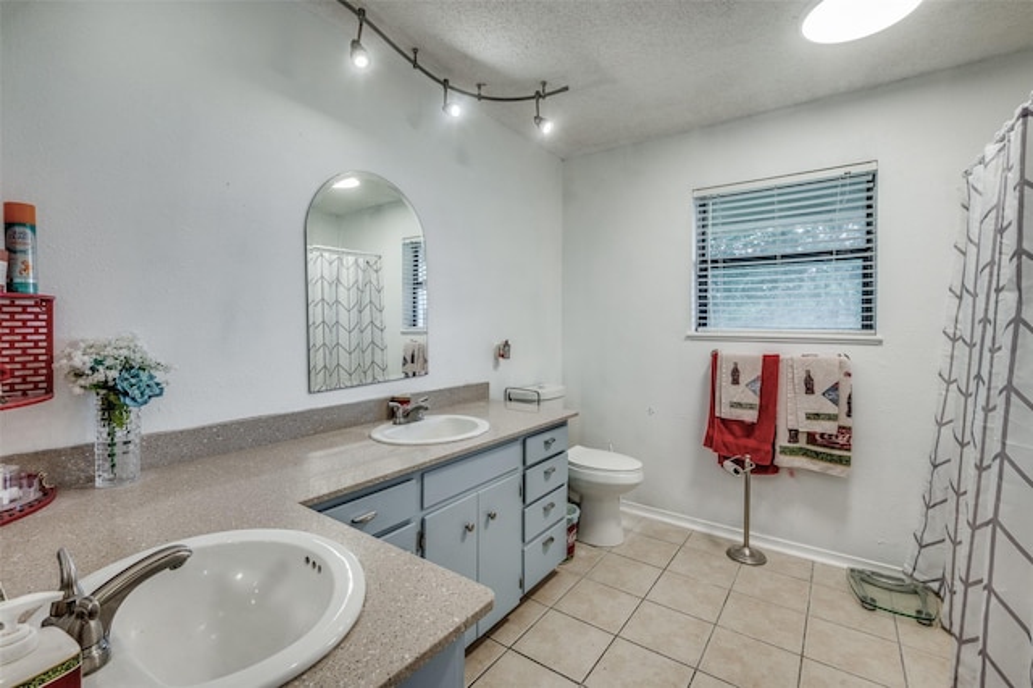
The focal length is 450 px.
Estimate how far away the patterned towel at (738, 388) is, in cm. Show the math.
Opposite edges: (738, 354), (738, 421)
Real span ~ 37.6 cm
Apparent span = 421 - 354 = 67 px
Depth = focal length * real span / apparent span = 450 * 37.6 / 67 = 252.5 cm
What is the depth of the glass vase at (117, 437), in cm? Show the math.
Opposite edges: (103, 396), (102, 488)
Real span ~ 25.1 cm
Apparent span = sqrt((103 - 102)**2 + (488 - 396)**2) = 92 px
Depth = focal length * real span / apparent span = 450 * 25.1 / 92 = 122.8 cm
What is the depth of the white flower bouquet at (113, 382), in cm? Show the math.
Opposite edges: (74, 341), (143, 407)
Real span ~ 25.6 cm
Apparent span = sqrt((143 - 74)**2 + (407 - 341)**2) = 95 px
Depth = focal length * real span / apparent span = 450 * 25.6 / 95 = 121.3 cm
